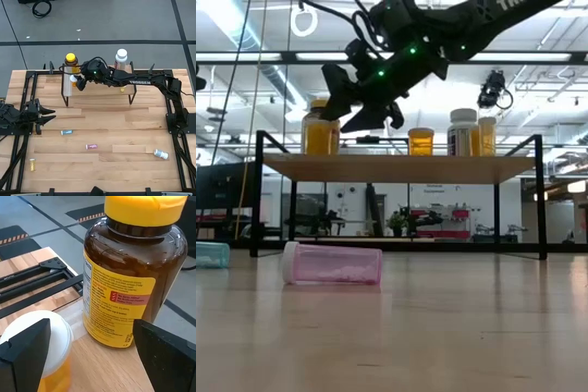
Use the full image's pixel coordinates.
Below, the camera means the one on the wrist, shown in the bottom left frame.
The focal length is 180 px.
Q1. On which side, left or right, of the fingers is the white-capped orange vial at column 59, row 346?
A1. left

